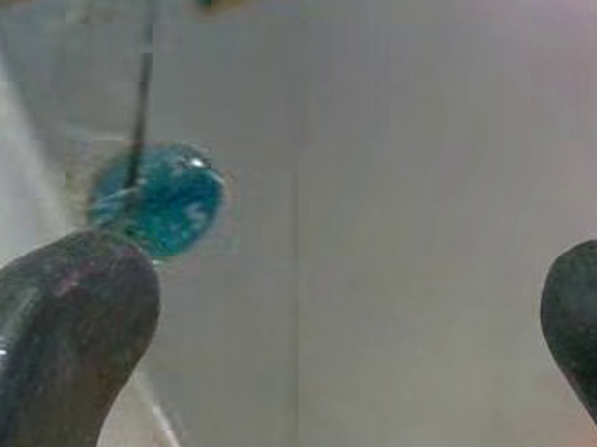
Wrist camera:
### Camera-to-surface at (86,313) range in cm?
Roughly 8.2 cm.

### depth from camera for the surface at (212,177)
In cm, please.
About 41.4 cm.

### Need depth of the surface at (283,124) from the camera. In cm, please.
Around 42.5 cm.

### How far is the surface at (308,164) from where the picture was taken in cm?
Estimated at 44.2 cm.

